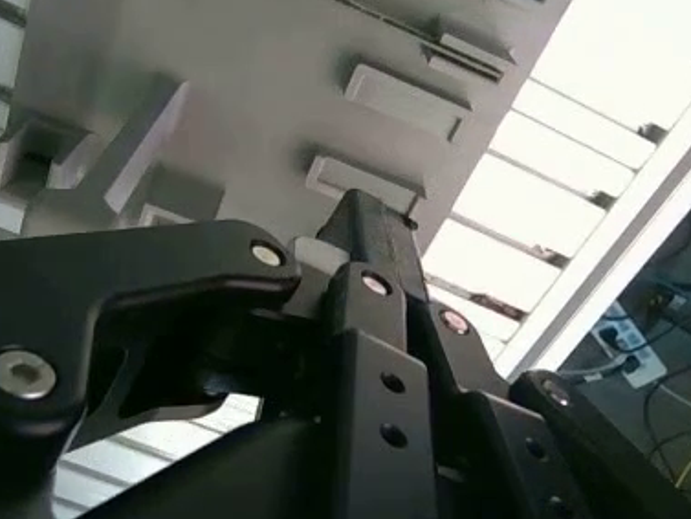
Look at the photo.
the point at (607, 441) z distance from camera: 115 millimeters
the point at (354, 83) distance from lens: 322 millimeters
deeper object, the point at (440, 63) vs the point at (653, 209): The point at (653, 209)
